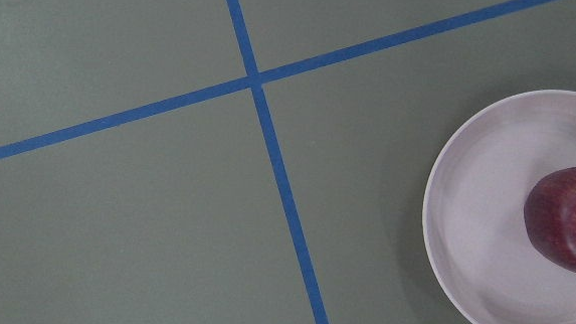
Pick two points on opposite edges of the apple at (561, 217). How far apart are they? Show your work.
Actual size: about 6.7 cm
Edges: (561, 170), (561, 266)
Apparent size = 266 - 170 = 96 px
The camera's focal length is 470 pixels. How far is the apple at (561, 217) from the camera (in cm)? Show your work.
Distance from the camera = focal length * actual size / apparent size = 470 * 6.7 / 96 = 32.8 cm
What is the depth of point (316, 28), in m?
0.40
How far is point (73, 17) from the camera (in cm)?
40.9
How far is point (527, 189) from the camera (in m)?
0.37
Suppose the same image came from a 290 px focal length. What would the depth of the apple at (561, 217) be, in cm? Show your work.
Distance from the camera = focal length * actual size / apparent size = 290 * 6.7 / 96 = 20.2 cm
